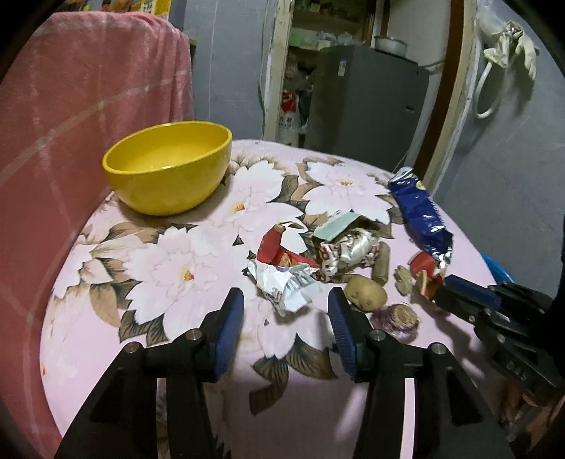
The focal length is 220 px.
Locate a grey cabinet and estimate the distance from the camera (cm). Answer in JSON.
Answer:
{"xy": [367, 99], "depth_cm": 82.8}

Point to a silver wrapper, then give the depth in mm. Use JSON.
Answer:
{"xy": [350, 249], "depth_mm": 164}

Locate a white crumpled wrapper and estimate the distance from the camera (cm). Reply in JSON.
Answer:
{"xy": [286, 286], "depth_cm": 13.1}

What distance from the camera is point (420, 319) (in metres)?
0.137

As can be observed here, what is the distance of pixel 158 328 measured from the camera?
0.365 feet

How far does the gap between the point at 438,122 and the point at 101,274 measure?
42.57 inches

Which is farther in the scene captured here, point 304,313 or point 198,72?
point 198,72

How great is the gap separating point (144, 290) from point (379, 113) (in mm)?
1154

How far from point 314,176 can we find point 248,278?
0.138 metres

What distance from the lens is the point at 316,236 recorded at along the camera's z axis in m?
0.182

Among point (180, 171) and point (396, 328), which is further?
point (180, 171)

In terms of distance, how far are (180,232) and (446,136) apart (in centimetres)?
96.6

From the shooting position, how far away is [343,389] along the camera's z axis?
98 millimetres

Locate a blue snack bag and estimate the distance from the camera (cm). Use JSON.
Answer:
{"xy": [422, 217], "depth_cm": 19.4}

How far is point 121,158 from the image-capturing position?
179 millimetres

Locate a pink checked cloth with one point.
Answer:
(88, 106)

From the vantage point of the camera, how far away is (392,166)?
1101 mm

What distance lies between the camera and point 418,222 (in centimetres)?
19.4

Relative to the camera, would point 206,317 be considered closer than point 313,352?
Yes

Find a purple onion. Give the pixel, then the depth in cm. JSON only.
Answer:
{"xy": [399, 318], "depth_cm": 12.9}

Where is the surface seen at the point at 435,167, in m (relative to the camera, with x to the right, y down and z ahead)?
(0.650, -0.301, 0.727)

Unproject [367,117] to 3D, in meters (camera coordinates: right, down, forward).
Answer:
(0.411, -0.596, 0.895)

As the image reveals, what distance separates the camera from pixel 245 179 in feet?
0.769
